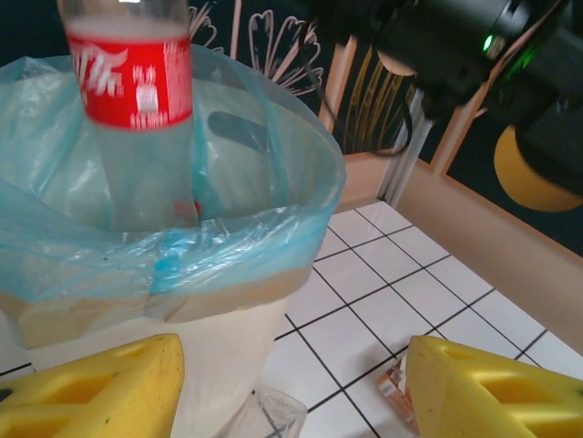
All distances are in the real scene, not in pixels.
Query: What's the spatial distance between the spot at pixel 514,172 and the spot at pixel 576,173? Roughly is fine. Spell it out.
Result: sixty-one centimetres
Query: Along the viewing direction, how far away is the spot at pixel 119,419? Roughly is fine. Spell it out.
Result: six centimetres
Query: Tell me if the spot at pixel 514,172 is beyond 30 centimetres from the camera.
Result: yep
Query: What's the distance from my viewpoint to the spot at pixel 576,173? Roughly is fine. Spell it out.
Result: fourteen centimetres
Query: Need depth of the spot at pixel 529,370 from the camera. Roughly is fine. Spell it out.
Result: seven centimetres
